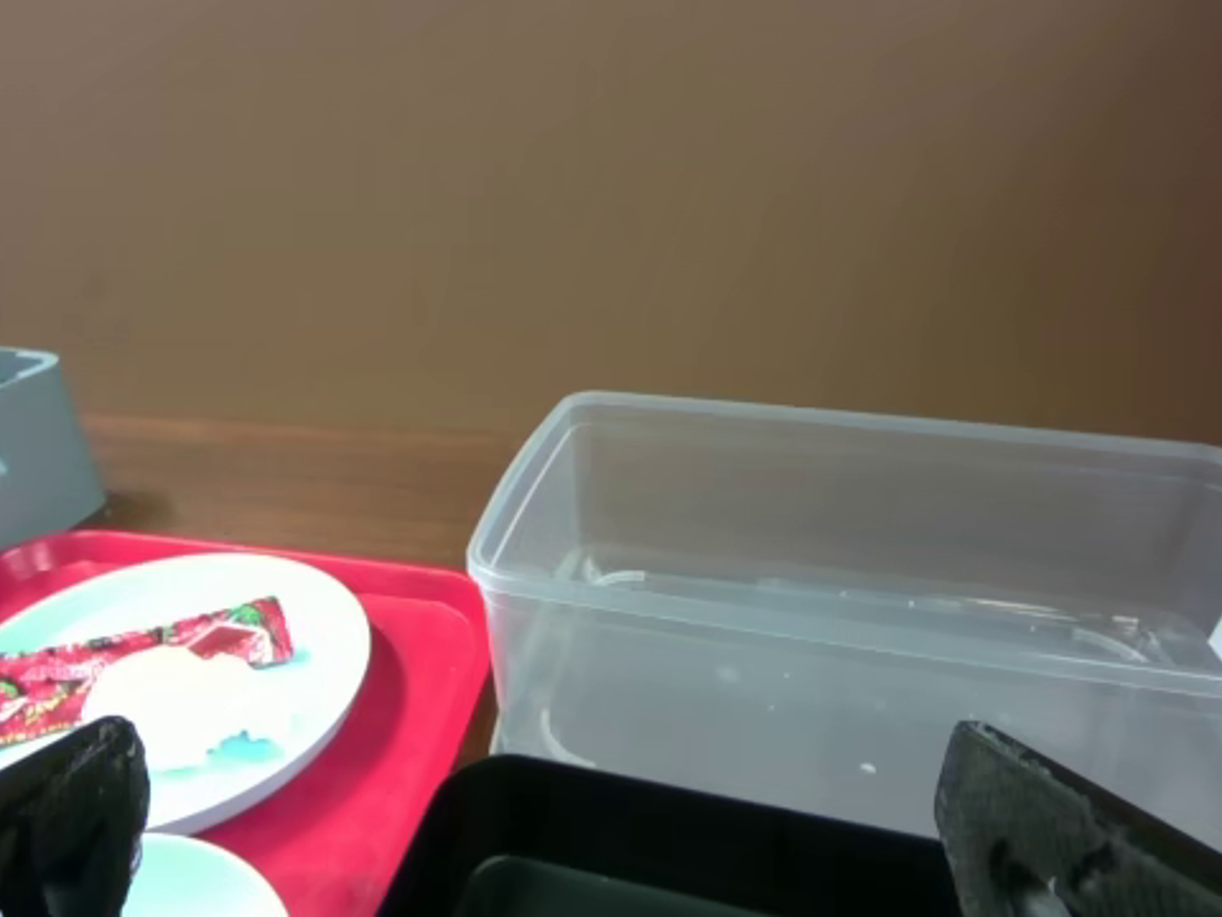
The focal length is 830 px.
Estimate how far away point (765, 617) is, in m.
0.265
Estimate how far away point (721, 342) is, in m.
0.577
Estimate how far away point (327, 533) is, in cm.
50.2
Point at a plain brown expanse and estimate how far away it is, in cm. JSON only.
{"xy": [400, 215], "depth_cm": 57.8}
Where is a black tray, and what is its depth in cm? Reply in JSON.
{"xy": [553, 839], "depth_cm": 29.0}
